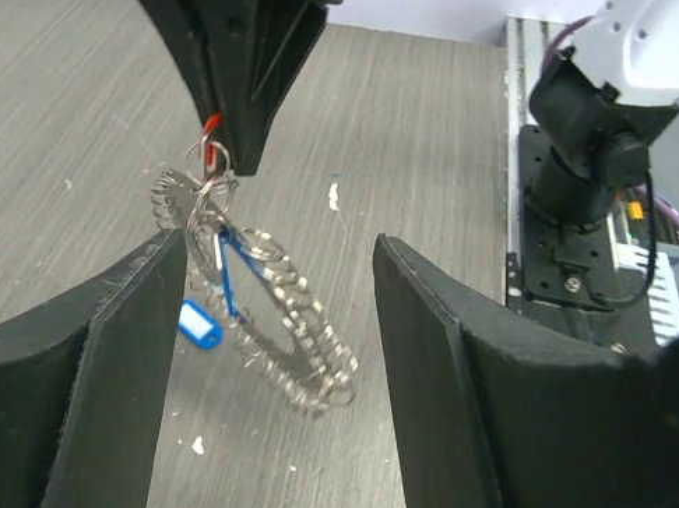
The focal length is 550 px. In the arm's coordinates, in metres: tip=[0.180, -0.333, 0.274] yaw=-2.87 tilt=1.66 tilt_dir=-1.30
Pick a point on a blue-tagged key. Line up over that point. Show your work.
Blue-tagged key: pixel (199, 327)
Going straight down, the gripper lands at: (297, 502)
Gap right in the picture ≈ -0.071 m
Gap up in the picture ≈ 0.116 m
Picture right, in the arm's axes = (cos(yaw), sin(yaw)) = (cos(-2.87), sin(-2.87)) = (-0.963, -0.268)
Picture up, in the arm's axes = (-sin(yaw), cos(yaw)) = (0.268, -0.963)
Move = gap right × picture right + gap up × picture up = -0.071 × (-0.963, -0.268) + 0.116 × (0.268, -0.963) = (0.099, -0.093) m
Target = tip + move = (0.180, -0.333) + (0.099, -0.093) = (0.279, -0.426) m
Distance to move = √(0.099² + (-0.093)²) = 0.136 m
Lined up before moving (within 0.02 m)? 0.136 ≥ 0.02, so no
